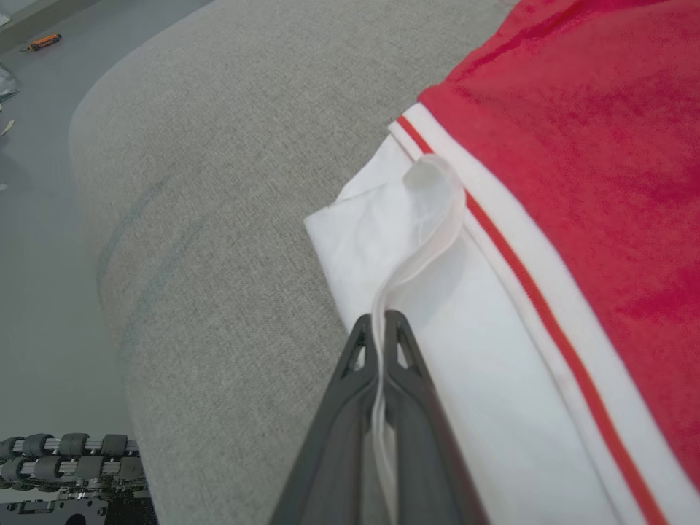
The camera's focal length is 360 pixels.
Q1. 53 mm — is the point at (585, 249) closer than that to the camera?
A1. no

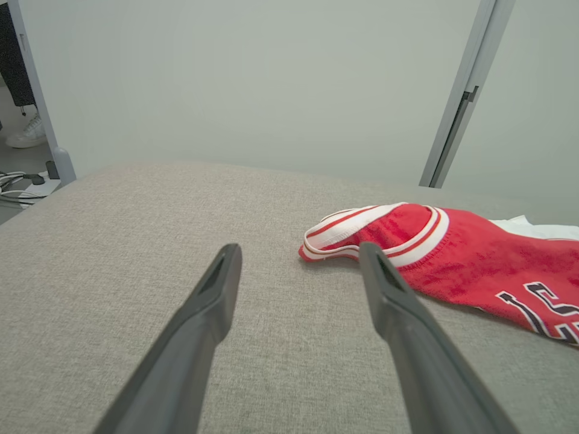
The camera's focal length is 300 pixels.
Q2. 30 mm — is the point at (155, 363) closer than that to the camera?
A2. no

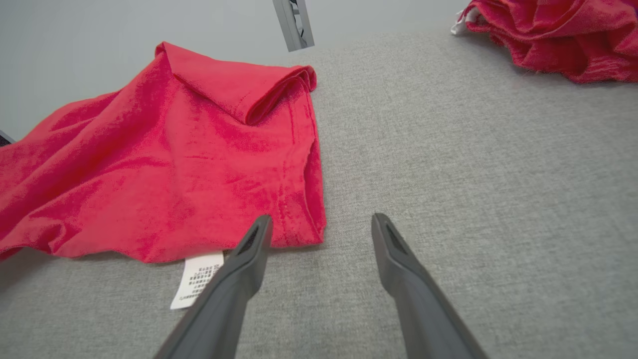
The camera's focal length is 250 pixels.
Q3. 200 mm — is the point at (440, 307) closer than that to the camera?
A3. yes

